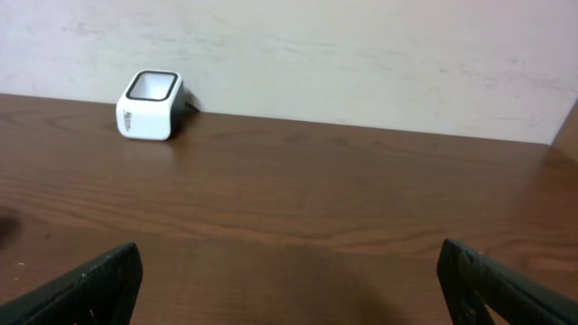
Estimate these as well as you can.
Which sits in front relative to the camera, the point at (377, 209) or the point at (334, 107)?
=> The point at (377, 209)
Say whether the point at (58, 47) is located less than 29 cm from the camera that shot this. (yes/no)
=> No
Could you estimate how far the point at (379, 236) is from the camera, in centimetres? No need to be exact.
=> 34 cm
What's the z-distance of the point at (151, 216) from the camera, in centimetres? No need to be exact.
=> 33 cm
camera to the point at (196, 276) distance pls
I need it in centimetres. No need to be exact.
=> 27 cm
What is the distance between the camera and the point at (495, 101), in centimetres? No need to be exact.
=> 57 cm
